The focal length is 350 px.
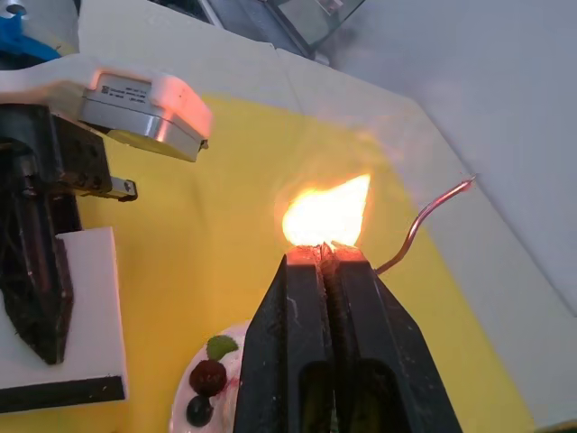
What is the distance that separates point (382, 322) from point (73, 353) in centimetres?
13.3

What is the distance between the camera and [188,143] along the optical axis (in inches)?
6.16

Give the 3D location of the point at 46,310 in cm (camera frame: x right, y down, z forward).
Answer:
(-9.4, 3.8, 13.6)

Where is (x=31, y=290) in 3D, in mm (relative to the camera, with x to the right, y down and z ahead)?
(-99, 30, 135)

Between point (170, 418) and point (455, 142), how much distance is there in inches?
28.25

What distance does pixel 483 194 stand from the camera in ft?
2.14

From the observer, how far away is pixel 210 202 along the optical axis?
29.8 centimetres

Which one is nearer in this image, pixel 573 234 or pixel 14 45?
pixel 14 45

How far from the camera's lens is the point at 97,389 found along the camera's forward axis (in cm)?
14.1

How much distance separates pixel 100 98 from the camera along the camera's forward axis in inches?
5.36

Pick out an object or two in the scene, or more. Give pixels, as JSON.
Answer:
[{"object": "flame", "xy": [326, 216]}]

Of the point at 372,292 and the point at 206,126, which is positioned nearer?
the point at 372,292

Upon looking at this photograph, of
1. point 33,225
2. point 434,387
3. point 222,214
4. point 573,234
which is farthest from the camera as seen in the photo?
point 573,234

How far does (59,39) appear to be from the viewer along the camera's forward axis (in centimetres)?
17.0

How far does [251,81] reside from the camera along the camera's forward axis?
48.2 centimetres

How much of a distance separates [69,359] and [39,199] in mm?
66

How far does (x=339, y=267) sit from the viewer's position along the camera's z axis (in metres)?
0.08

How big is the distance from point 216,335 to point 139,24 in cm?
39.0
